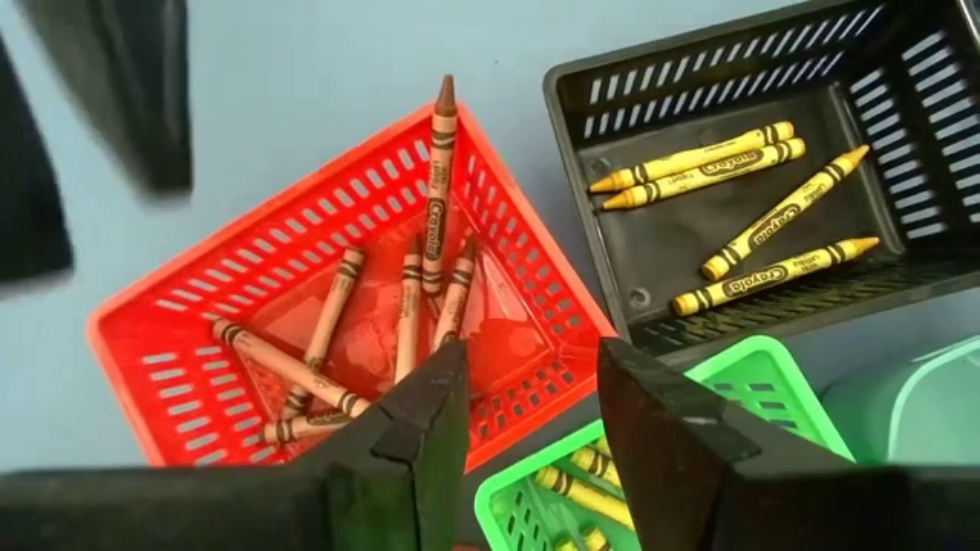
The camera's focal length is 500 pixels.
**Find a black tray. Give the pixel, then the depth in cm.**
[679, 233], 21.9 cm

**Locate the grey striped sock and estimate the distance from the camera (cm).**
There isn't a grey striped sock in this view.

